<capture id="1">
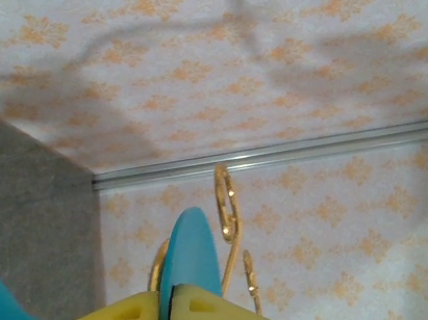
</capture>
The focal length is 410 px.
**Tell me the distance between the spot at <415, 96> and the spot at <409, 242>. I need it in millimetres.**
Close to 264 mm.

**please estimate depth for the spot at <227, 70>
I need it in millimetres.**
Estimated at 533 mm.

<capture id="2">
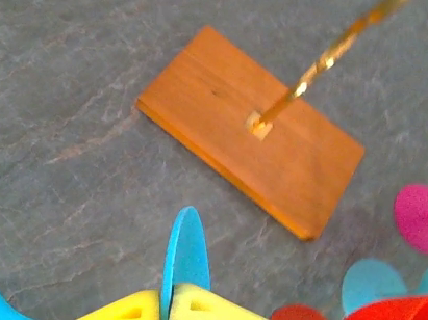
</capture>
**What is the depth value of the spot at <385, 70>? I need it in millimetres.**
That's 526 mm.

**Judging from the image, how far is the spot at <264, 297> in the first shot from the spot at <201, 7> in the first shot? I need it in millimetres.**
Roughly 566 mm.

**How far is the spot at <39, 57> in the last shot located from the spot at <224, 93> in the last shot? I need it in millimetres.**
Around 182 mm.

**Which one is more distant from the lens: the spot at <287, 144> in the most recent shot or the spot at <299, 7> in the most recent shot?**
The spot at <299, 7> in the most recent shot lies farther out.

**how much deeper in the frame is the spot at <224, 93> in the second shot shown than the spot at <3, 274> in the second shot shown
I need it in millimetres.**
About 102 mm.

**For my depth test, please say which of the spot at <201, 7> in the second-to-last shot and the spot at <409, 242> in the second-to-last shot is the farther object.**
My answer is the spot at <409, 242> in the second-to-last shot.

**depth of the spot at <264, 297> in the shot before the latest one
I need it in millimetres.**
Its depth is about 783 mm.

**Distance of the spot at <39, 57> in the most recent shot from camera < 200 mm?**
no

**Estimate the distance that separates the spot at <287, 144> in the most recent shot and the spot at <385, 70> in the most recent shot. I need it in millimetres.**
About 201 mm.

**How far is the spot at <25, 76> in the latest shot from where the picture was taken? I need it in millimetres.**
It's about 364 mm away.

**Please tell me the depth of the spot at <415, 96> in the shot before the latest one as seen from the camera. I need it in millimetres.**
Maybe 691 mm.

